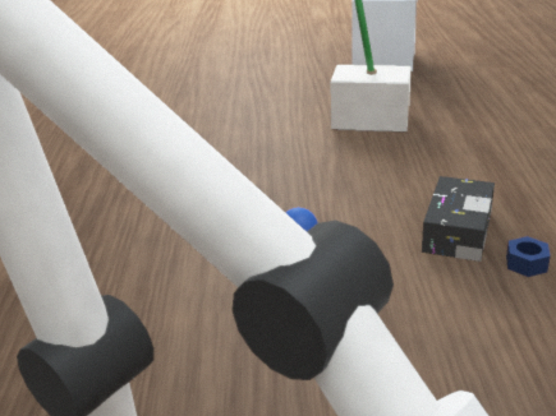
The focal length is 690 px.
I want to know how far the box at pixel (458, 218) is from the camera. In inches, please. Reply in plain English.
The box at pixel (458, 218) appears at a camera distance of 28.4 in.
Give the 3D distance separating the box at pixel (458, 218) and the nut at pixel (528, 257). In inches, please. Reply in plain English.
distance from the box at pixel (458, 218) to the nut at pixel (528, 257) is roughly 3.1 in
Is the separation between pixel (482, 68) and the camera under 33 in? Write 1 for yes and 0 for no.
0
Please give distance of pixel (482, 68) from pixel (525, 253). In inches, please. Reply in plain English.
distance from pixel (482, 68) to pixel (525, 253) is roughly 22.7 in
If you measured from the camera, would pixel (10, 180) or the nut at pixel (528, 257) be closer? Reply in plain English.
Between pixel (10, 180) and the nut at pixel (528, 257), the one more in the foreground is pixel (10, 180).
